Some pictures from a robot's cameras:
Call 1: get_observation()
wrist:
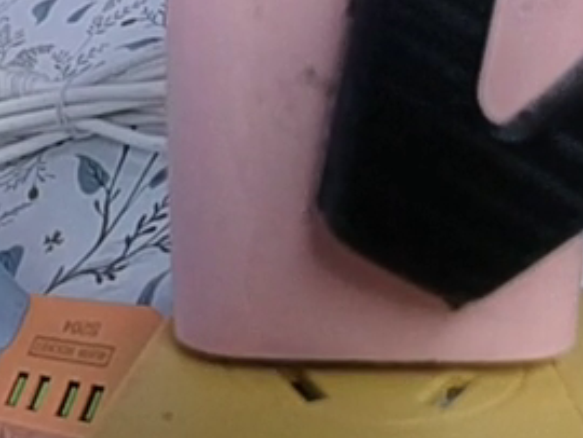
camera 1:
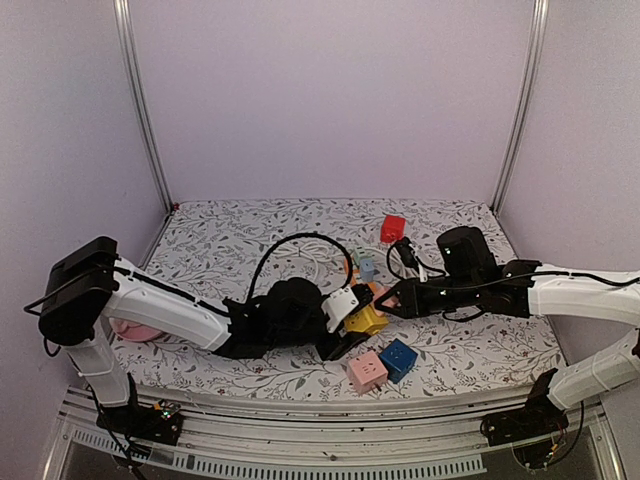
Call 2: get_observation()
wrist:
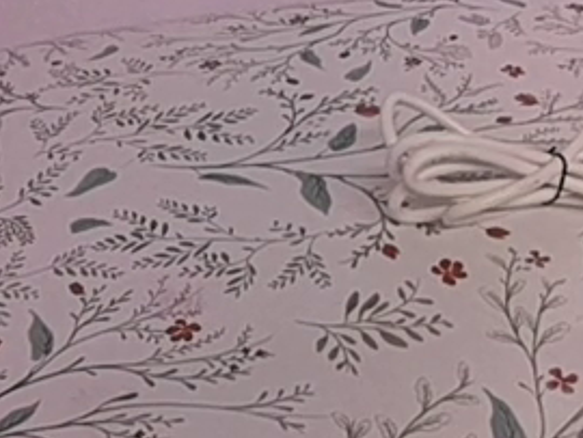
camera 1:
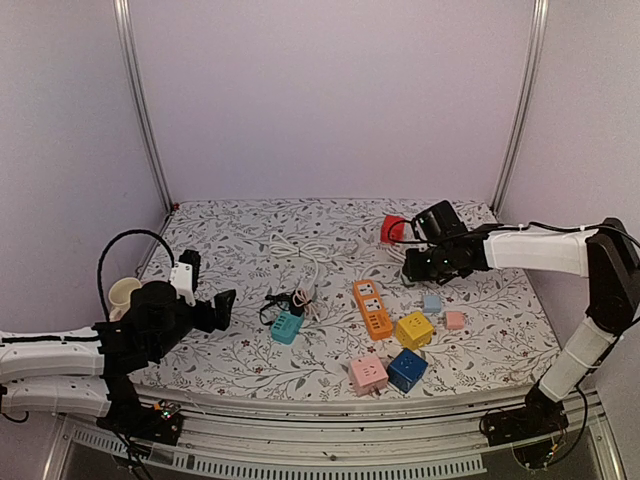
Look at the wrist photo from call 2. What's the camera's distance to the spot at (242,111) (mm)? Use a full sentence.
Along the camera's viewing axis, the spot at (242,111) is 465 mm out.
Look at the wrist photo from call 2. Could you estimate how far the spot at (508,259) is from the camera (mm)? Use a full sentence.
The range from the camera to the spot at (508,259) is 348 mm.
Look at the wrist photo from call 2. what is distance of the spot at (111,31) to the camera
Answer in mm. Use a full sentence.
Along the camera's viewing axis, the spot at (111,31) is 576 mm out.
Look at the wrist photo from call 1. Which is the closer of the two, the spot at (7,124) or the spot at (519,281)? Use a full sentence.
Of the spot at (519,281) and the spot at (7,124), the one nearer the lens is the spot at (519,281).
